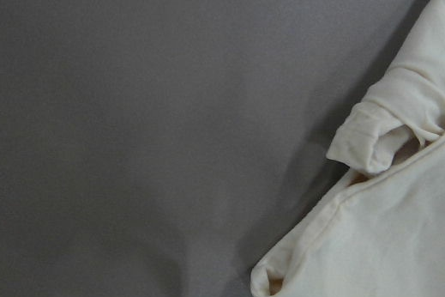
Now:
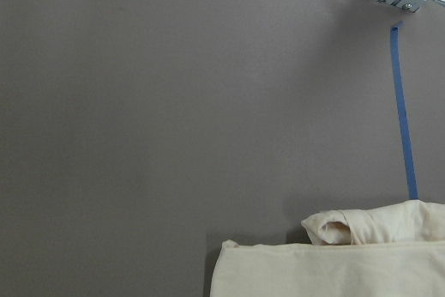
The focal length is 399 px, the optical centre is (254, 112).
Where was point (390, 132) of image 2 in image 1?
out of view
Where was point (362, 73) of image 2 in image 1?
out of view
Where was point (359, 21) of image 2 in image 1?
out of view
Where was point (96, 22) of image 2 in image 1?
out of view
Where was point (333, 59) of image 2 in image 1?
out of view
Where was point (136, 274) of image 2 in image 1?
out of view
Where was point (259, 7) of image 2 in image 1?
out of view
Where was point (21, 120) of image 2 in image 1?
out of view
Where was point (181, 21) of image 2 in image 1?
out of view
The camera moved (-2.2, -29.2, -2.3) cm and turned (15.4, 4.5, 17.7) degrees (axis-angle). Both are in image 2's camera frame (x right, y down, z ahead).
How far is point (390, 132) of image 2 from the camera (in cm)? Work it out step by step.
In image 1: out of view, so can't triangulate
Depth by eye ~ 38.2 cm
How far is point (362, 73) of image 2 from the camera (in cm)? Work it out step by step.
In image 1: out of view, so can't triangulate
Depth by eye ~ 39.9 cm
